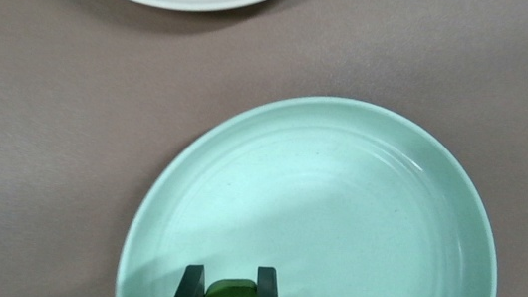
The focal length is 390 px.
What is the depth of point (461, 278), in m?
0.218
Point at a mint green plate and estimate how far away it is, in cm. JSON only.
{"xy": [332, 190], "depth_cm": 21.5}
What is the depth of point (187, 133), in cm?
20.6
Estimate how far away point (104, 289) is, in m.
0.205
